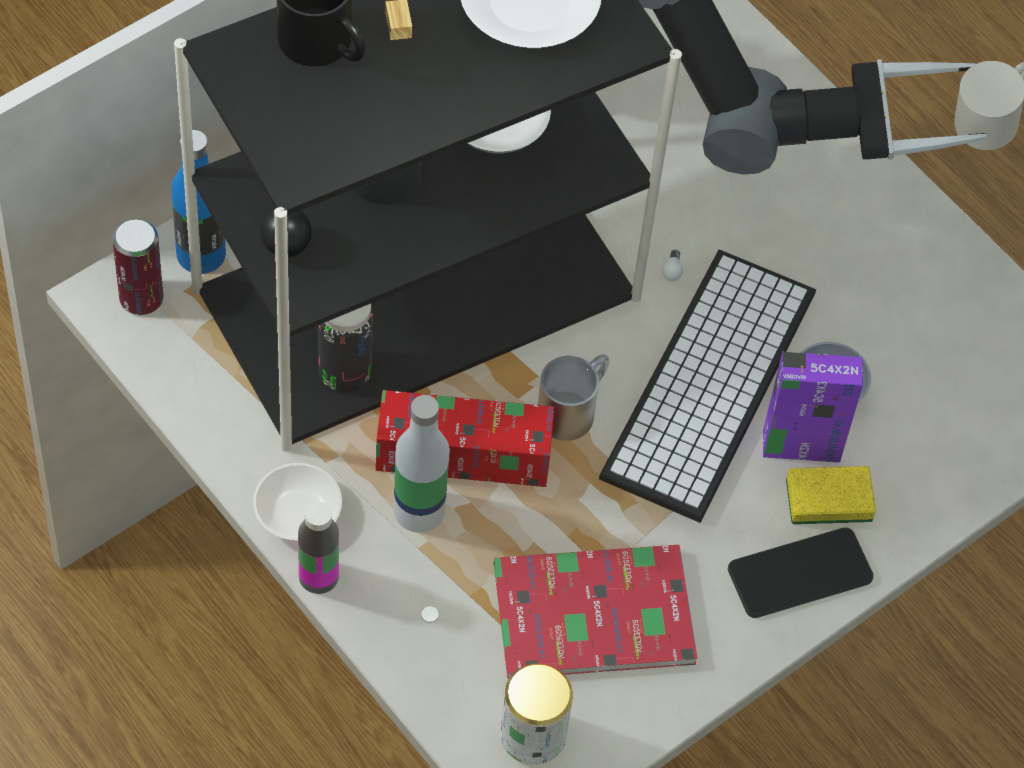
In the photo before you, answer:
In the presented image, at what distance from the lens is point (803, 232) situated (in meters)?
3.62

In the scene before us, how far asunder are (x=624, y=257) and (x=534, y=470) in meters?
0.35

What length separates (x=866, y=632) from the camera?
4.24 metres

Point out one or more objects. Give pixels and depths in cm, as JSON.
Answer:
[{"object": "book", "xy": [595, 610], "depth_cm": 331.1}, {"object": "bottle", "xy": [318, 549], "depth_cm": 323.3}]

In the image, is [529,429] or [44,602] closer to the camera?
[529,429]

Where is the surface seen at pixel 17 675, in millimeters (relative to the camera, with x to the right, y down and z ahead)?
(-699, 412, 4128)

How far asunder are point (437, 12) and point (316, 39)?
0.516 ft

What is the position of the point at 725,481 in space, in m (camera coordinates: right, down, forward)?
(0.250, 0.114, 3.427)

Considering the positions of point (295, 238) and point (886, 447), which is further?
point (886, 447)

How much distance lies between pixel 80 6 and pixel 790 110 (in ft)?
5.46

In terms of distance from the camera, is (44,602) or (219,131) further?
(44,602)

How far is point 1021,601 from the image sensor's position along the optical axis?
4.28m

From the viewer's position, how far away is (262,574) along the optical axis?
4232 mm

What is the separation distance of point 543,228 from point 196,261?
43.9 centimetres

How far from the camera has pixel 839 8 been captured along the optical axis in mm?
4841

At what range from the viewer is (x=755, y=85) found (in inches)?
137.42

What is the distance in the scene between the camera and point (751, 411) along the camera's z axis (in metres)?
3.46

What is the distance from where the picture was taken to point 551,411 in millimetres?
3378
